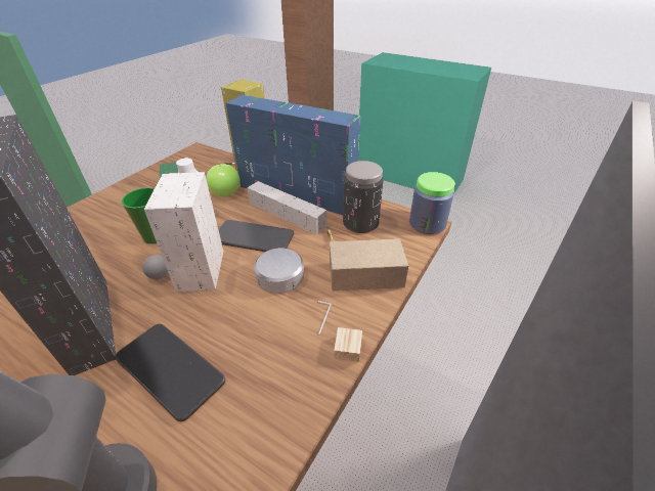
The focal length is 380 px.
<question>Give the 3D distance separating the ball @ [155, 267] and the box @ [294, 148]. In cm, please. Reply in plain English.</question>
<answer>Somewhere around 34.9 cm.</answer>
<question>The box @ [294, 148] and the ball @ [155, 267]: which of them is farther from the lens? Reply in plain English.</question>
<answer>It would be the box.</answer>
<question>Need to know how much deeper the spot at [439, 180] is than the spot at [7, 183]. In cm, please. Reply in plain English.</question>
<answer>The spot at [439, 180] is farther by 35.7 cm.</answer>
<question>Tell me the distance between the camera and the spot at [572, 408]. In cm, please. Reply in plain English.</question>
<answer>It's 29.6 cm away.</answer>
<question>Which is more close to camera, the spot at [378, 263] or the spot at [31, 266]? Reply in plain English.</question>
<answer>The spot at [31, 266], by the look of it.</answer>
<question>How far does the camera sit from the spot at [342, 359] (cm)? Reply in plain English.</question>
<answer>About 54.9 cm.</answer>
